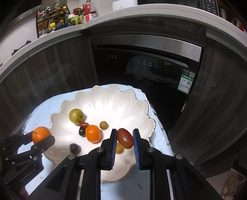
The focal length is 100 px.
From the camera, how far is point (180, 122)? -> 0.371 m
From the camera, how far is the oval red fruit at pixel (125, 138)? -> 0.113 m
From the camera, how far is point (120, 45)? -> 0.367 m
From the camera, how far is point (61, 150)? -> 0.191 m
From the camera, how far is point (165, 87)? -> 0.341 m
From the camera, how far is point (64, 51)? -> 0.416 m
